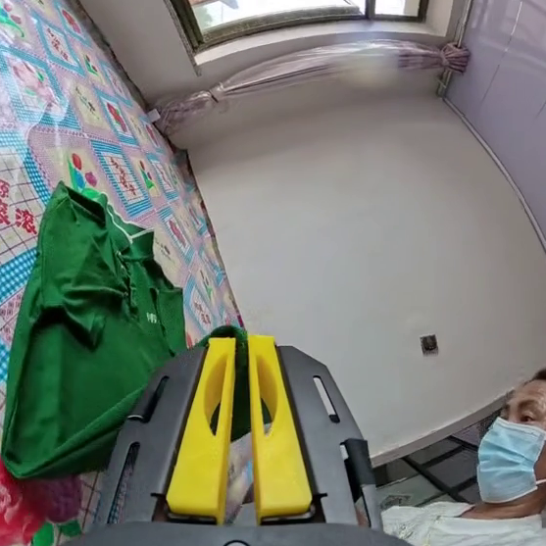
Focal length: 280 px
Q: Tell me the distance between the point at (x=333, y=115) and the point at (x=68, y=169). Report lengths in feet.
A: roughly 7.6 feet
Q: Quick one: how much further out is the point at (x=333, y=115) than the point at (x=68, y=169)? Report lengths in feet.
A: roughly 5.7 feet
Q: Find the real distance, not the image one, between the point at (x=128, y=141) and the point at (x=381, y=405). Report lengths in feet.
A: roughly 6.5 feet
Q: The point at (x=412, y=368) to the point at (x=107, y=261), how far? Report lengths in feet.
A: roughly 5.8 feet
